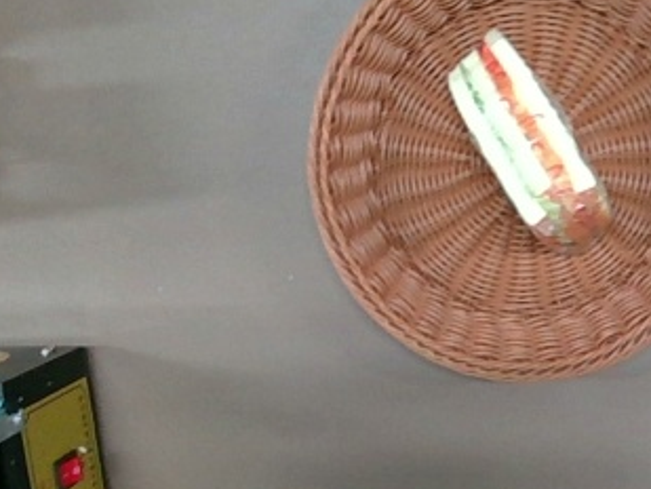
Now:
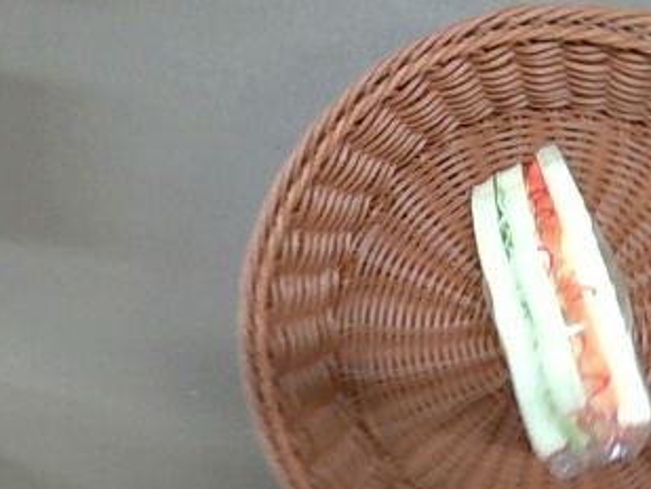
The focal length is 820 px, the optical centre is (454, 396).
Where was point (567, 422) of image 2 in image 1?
[543, 200]
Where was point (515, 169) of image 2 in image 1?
[472, 54]
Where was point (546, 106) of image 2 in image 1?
[483, 3]
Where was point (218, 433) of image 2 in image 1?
[314, 302]
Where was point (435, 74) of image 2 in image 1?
[402, 2]
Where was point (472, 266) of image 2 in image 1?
[461, 130]
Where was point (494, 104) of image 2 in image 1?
[447, 12]
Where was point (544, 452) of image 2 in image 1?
[533, 223]
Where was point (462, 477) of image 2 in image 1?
[492, 284]
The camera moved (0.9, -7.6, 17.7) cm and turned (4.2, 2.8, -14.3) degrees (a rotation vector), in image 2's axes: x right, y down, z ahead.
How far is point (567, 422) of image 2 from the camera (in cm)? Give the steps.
Match in image 1: (543, 200)
Lens distortion: small
Corrected for the turn = (543, 200) rotated by (-4.2, -2.8, 14.3) degrees = (539, 285)
Parallax in y = 285 - 422 = -137 px
Pixels from centre = 285 - 396 = -111 px
Depth = (focal length * move down - pixels from centre * move ahead) / parallax = (820 * (-7.6) - (-111) * 17.7) / (-137) = (-6232 - (-1964.7)) / (-137) = -4267.3 / (-137) = 31.1 cm
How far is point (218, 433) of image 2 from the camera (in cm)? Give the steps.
Match in image 1: (314, 302)
Lens distortion: small
Corrected for the turn = (314, 302) rotated by (-4.2, -2.8, 14.3) degrees = (294, 325)
Parallax in y = 325 - 433 = -108 px
Pixels from centre = 325 - 396 = -71 px
Depth = (focal length * move down - pixels from centre * move ahead) / parallax = (820 * (-7.6) - (-71) * 17.7) / (-108) = (-6232 - (-1256.7)) / (-108) = -4975.3 / (-108) = 46.1 cm
